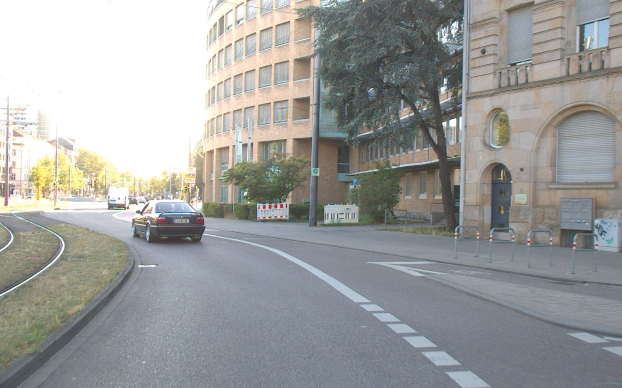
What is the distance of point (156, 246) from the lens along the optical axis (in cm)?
1971

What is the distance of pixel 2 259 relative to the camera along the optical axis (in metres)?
13.8

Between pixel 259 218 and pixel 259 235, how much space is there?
48.6 feet

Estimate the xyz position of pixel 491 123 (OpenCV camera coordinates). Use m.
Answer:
(7.01, -2.60, 24.13)

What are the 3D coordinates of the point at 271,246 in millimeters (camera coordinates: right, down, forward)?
(-1267, 1580, 19781)

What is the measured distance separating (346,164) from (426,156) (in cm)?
2463

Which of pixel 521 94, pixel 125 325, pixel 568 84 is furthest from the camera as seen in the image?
pixel 521 94

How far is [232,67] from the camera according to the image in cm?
6702

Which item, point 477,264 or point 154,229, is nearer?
point 477,264

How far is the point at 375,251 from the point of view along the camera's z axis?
1840 cm

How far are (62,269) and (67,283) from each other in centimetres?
233

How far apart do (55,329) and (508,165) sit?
763 inches

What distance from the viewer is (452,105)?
29947 mm

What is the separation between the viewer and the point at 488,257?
53.9 feet

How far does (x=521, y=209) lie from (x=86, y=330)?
1840 centimetres

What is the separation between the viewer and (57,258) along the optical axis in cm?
1482

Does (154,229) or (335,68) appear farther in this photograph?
(335,68)

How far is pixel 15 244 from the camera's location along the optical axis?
1813 centimetres

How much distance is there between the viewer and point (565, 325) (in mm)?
7422

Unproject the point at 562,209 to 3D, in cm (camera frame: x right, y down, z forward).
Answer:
(854, 49, 2101)

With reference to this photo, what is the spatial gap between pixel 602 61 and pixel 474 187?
6.61 meters

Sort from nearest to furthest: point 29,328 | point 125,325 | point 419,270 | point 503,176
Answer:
point 29,328 < point 125,325 < point 419,270 < point 503,176

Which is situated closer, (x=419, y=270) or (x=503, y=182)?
(x=419, y=270)
